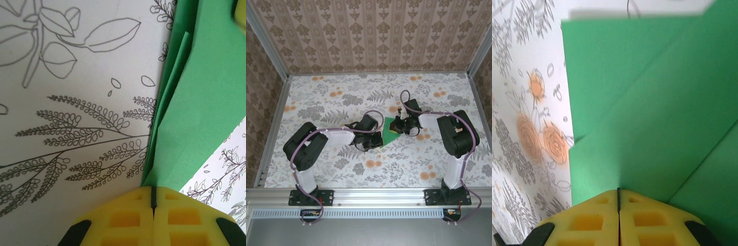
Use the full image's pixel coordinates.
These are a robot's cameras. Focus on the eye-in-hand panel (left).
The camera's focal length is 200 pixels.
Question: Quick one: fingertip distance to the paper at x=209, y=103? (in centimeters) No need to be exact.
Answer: approximately 5 centimeters

